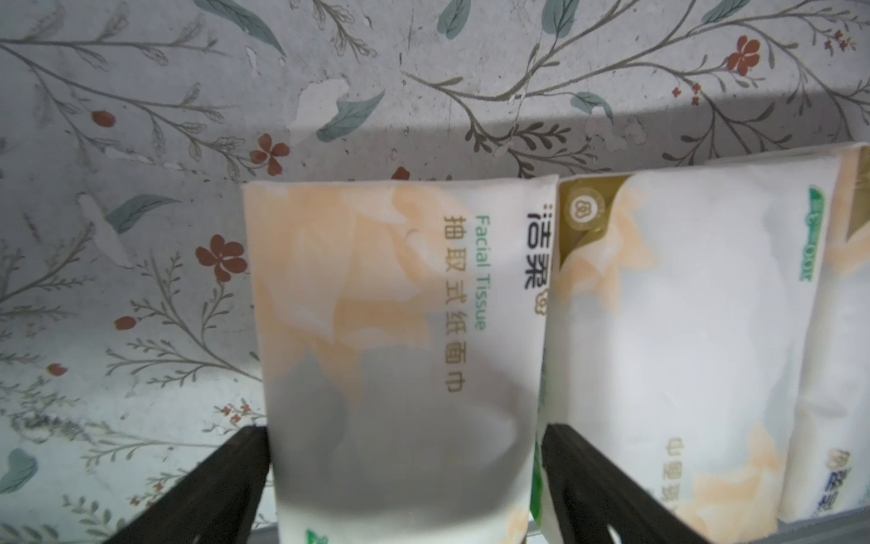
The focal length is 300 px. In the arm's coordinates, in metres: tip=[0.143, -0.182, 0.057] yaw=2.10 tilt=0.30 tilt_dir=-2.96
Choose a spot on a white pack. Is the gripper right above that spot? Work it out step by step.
White pack: pixel (690, 250)
Where the gripper would land: (403, 361)
Gap right in the picture ~ 0.081 m
Gap up in the picture ~ 0.056 m
Picture right, in the arm's axes = (cos(yaw), sin(yaw)) = (cos(2.10), sin(2.10)) = (-0.505, 0.863)
Picture up, in the arm's axes = (-sin(yaw), cos(yaw)) = (-0.863, -0.505)
Move = gap right * picture right + gap up * picture up = 0.081 * (-0.505, 0.863) + 0.056 * (-0.863, -0.505) = (-0.089, 0.042) m
Target = tip + move = (0.143, -0.182) + (-0.089, 0.042) = (0.054, -0.140) m
Length of the move = sqrt((-0.089)**2 + 0.042**2) = 0.098 m
Lined up (within 0.02 m)? 0.098 >= 0.02, so no
